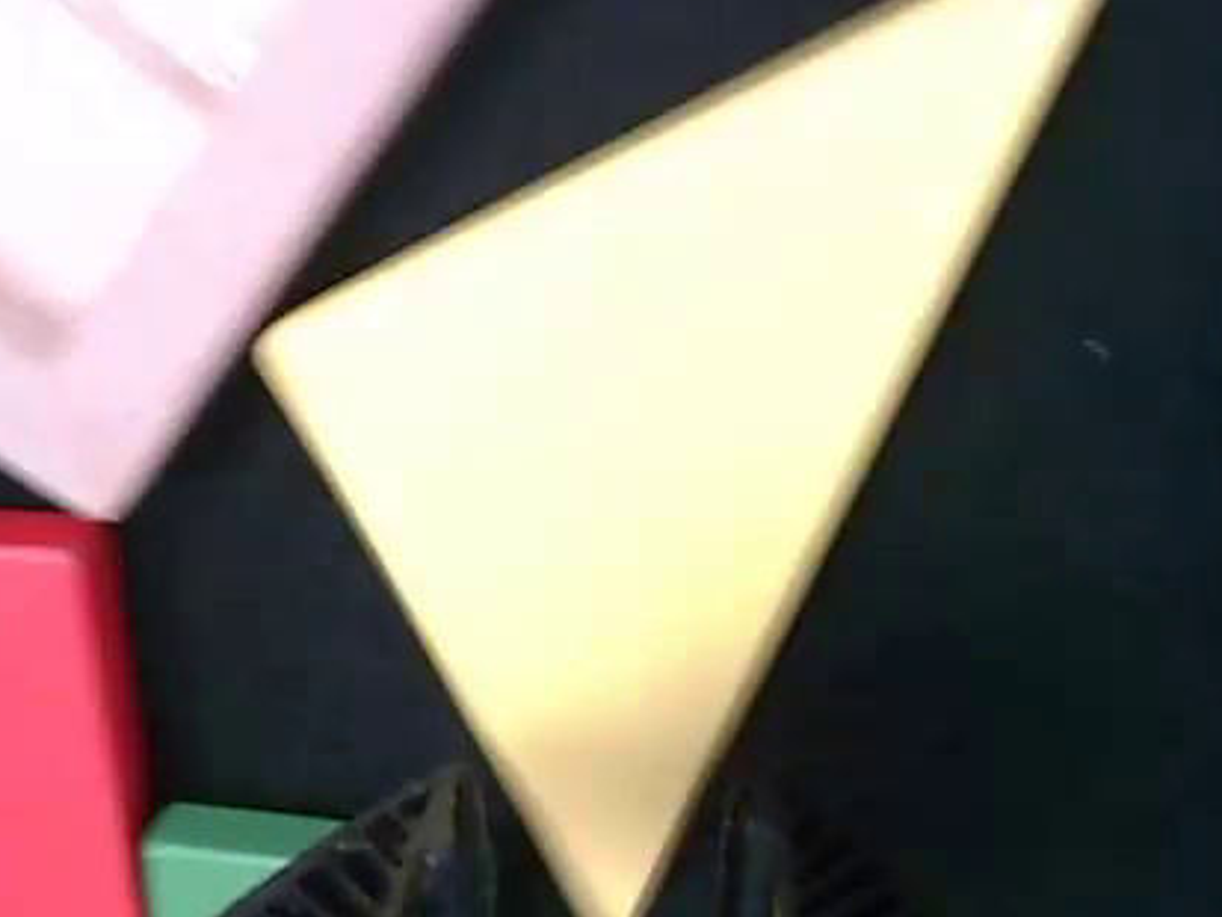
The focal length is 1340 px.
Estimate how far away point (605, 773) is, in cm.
12.9
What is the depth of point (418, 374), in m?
0.111
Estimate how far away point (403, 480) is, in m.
0.116
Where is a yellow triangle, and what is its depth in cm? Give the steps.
Position in the image: (596, 415)
Endpoints: (438, 237), (869, 454)
Apparent size = sqrt((869 - 438)**2 + (454 - 237)**2) = 483 px
True size ~ 3.9 cm
Depth = focal length * true size / apparent size = 1340 * 3.9 / 483 = 10.8 cm
